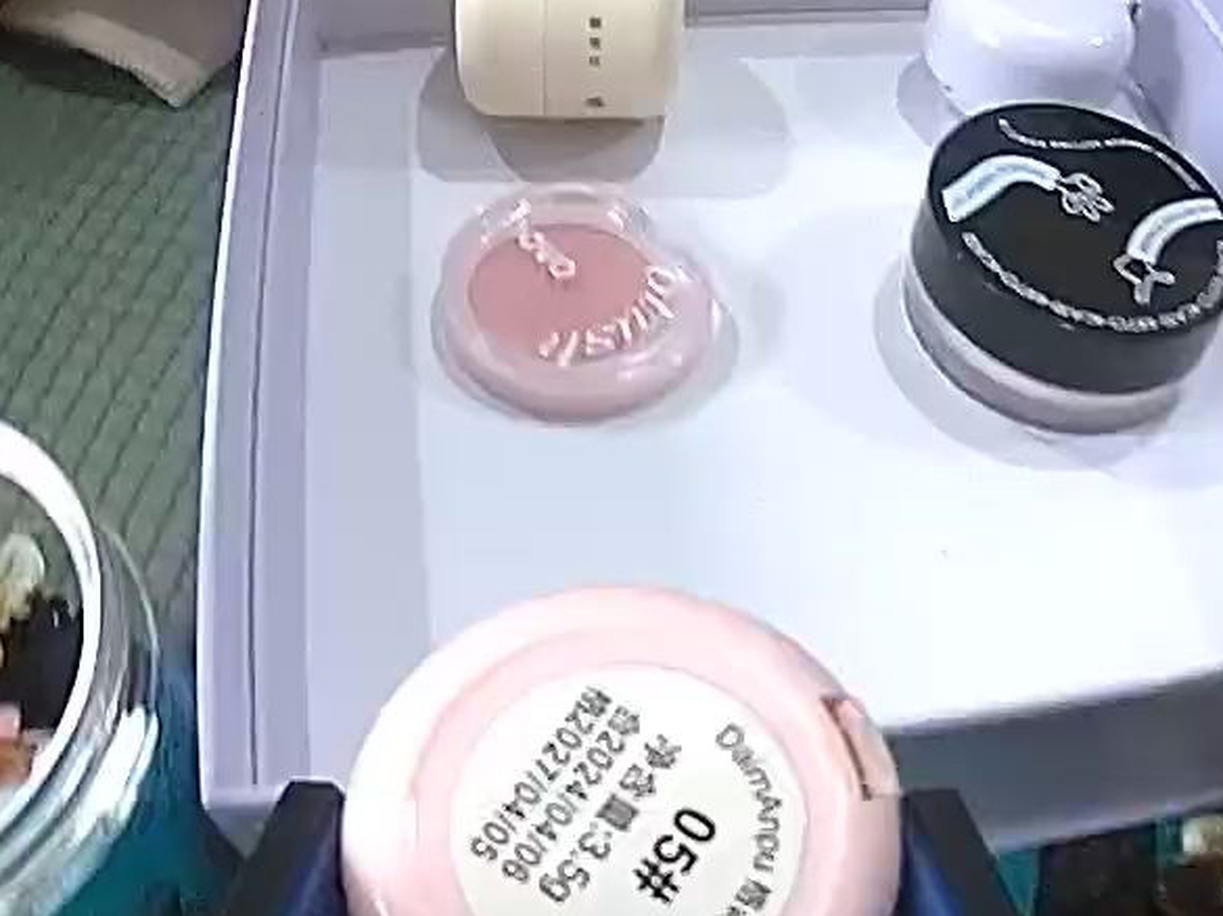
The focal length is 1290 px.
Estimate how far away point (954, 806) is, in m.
0.107
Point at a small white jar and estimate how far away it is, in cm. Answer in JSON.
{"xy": [1033, 30], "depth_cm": 26.2}
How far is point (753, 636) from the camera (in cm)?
11.1
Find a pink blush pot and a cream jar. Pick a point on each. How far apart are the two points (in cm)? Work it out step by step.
Pink blush pot: pixel (578, 295), depth ≈ 24.3 cm
Cream jar: pixel (573, 3), depth ≈ 24.7 cm
Offset in the image plane ≈ 6.1 cm
Depth offset = 24.7 - 24.3 = 0.4 cm
Total distance = √(offset in the image plane² + depth offset²) = √(6.1² + 0.4²) = 6.1 cm
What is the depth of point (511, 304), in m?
0.242
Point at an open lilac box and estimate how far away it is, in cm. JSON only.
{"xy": [333, 469], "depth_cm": 23.2}
